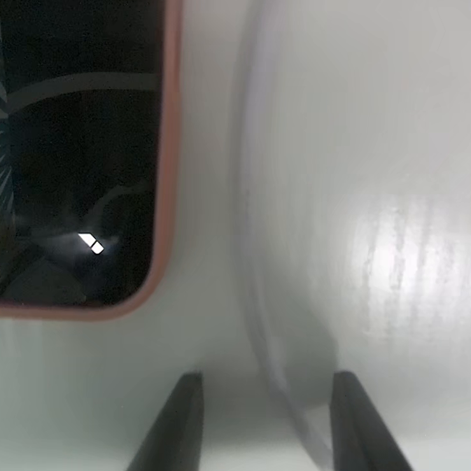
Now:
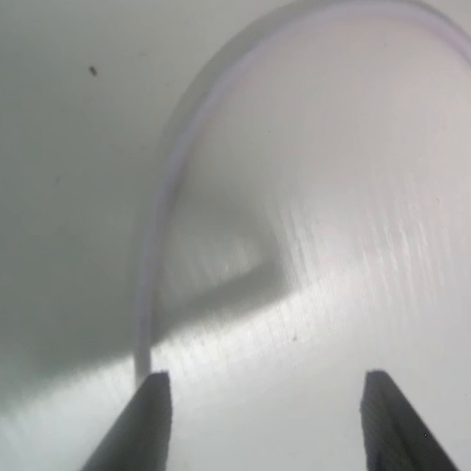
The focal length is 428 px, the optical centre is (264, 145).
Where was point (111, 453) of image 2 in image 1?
on the gripper
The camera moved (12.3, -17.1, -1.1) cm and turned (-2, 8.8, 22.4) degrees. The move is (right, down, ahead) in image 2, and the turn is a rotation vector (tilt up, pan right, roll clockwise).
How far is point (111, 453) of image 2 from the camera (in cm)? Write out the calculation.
Match in image 1: it moves with the camera, so can't triangulate
Depth by eye ~ 7.0 cm
